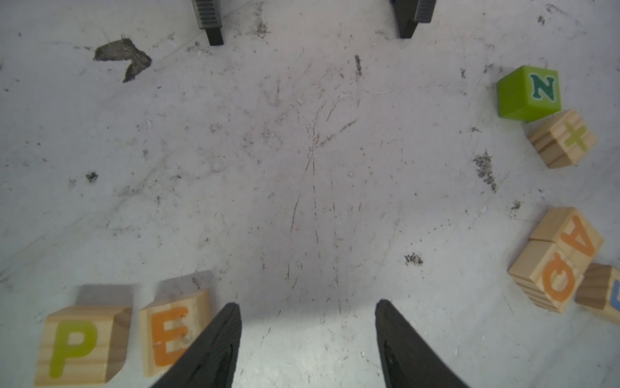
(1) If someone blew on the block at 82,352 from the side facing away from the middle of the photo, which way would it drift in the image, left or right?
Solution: right
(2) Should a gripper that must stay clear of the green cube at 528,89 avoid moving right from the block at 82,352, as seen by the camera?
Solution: yes
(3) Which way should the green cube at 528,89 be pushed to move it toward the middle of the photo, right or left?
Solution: left
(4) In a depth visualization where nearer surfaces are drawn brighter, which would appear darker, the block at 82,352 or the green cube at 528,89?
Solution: the green cube
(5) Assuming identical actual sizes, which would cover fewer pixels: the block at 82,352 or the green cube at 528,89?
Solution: the green cube
